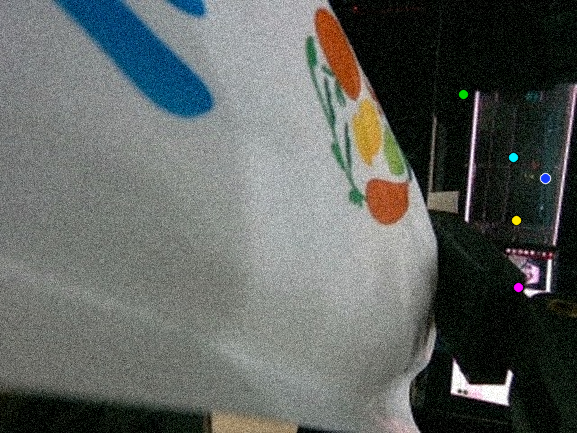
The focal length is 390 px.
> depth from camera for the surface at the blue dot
1.3 m
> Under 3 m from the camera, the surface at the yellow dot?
Yes
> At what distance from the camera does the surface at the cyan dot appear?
1.3 m
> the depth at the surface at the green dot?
1.3 m
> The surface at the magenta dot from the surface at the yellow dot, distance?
1.5 m
